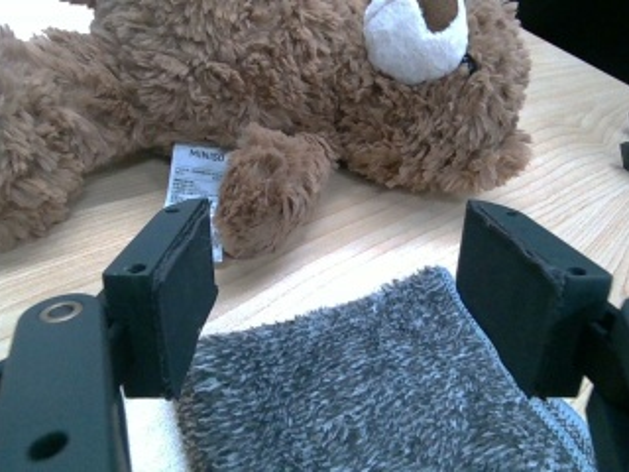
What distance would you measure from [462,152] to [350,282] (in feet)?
0.32

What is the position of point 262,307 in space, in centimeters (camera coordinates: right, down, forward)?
(-2.4, 3.3, 19.6)

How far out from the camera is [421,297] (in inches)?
7.79

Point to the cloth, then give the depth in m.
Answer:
(366, 392), 0.161 m

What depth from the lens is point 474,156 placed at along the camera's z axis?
0.790ft

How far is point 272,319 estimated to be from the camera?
7.58 inches

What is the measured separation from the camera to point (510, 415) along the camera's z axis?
0.17m

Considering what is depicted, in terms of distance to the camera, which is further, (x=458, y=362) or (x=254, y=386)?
(x=458, y=362)

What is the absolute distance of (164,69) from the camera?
0.652 feet

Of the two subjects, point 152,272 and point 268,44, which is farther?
point 268,44

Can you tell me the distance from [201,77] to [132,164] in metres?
0.07

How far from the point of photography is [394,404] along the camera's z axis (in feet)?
0.53

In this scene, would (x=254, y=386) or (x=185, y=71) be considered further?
(x=185, y=71)

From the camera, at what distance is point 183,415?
138 mm

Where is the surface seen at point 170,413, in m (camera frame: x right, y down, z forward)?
(-0.052, 0.064, 0.152)

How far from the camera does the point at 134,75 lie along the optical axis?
200 mm

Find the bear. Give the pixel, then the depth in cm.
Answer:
(219, 109), 21.2 cm

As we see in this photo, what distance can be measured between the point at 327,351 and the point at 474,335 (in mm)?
72

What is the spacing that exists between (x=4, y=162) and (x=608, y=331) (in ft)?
0.67
